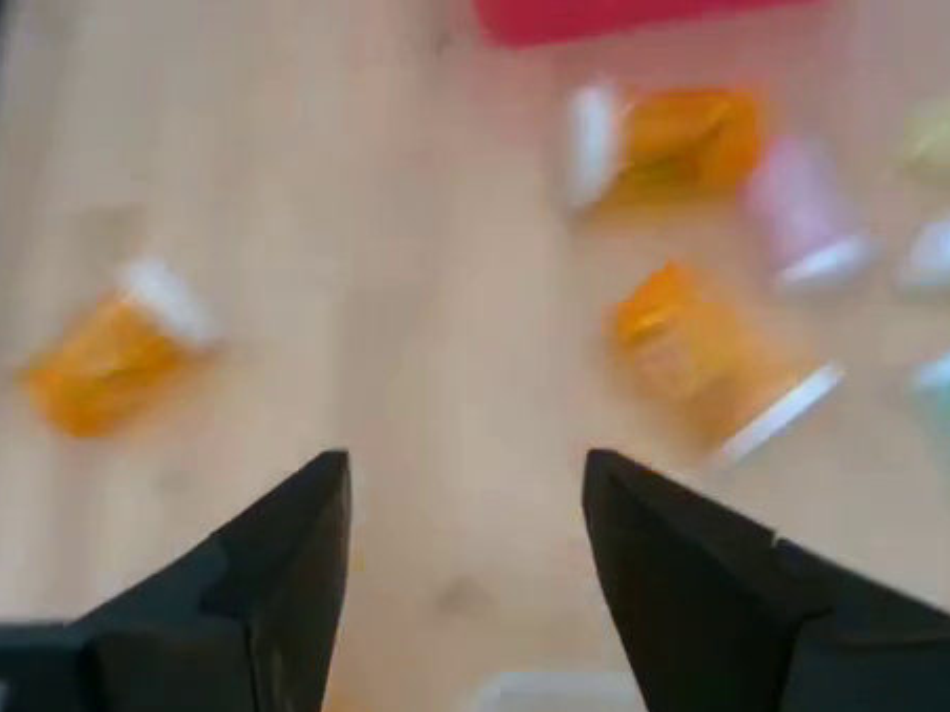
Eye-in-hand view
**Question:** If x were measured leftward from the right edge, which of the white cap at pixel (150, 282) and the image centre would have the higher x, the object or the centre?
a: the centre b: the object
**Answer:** b

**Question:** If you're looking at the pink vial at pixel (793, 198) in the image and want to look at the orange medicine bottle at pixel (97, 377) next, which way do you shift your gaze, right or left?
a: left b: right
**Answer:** a

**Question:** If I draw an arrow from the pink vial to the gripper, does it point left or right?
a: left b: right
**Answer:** a

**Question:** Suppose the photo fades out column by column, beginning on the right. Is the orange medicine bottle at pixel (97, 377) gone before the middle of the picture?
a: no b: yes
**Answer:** a

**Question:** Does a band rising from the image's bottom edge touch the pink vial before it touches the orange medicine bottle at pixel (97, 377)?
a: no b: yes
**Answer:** a

